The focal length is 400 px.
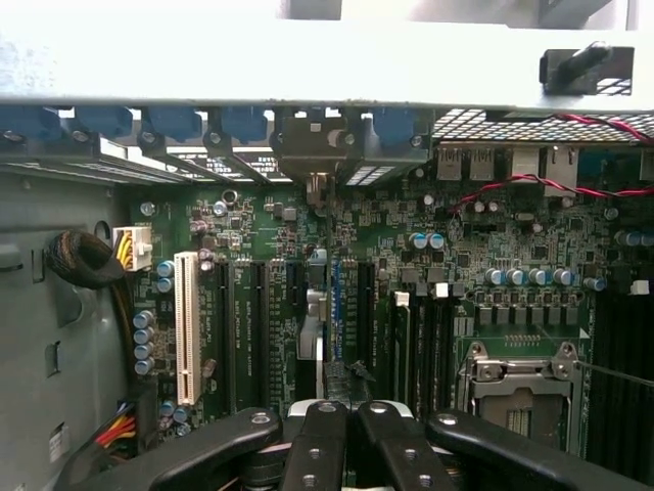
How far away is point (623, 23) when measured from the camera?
25.1 cm

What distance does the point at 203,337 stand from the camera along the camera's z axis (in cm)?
23.6

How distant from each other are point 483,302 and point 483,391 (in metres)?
0.053

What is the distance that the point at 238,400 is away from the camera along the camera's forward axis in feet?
0.786

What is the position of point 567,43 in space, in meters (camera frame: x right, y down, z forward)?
(0.050, -0.043, 0.082)

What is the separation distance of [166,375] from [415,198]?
0.180 meters

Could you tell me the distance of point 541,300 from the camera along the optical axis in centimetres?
23.8

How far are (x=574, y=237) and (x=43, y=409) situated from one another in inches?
11.30

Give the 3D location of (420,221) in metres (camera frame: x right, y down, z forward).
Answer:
(0.055, -0.017, 0.234)

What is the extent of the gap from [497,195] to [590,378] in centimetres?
12.8

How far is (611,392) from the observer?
0.243m

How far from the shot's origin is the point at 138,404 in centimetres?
21.8

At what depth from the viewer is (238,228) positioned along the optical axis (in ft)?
0.763

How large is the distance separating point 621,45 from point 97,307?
0.236m

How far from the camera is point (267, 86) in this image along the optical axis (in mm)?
82

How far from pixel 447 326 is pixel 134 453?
0.617 ft

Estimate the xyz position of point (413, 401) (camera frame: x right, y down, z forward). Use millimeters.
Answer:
(52, 90, 238)

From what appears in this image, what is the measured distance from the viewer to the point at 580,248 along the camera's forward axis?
0.777ft
